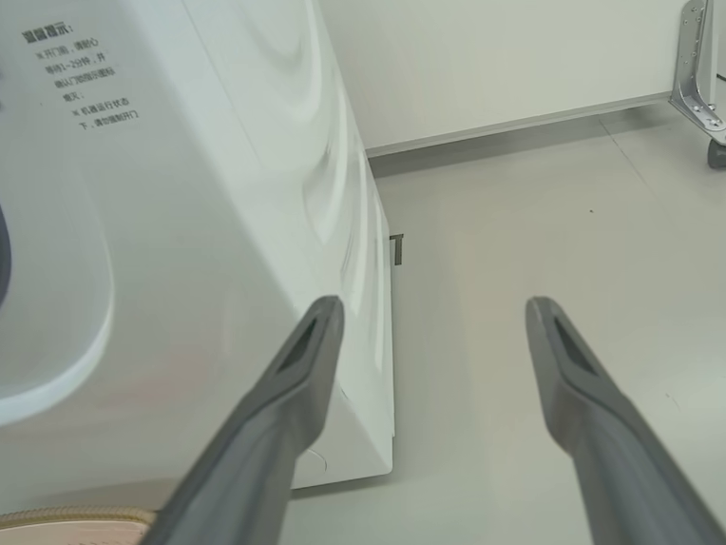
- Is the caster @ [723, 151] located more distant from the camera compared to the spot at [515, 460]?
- Yes.
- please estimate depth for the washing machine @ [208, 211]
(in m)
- 0.252 metres.
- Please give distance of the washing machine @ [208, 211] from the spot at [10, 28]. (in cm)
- 10.6 centimetres.
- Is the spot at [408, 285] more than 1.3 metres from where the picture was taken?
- No.
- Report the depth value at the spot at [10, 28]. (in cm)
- 19.3 centimetres.
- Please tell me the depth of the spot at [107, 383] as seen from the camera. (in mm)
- 350 millimetres.
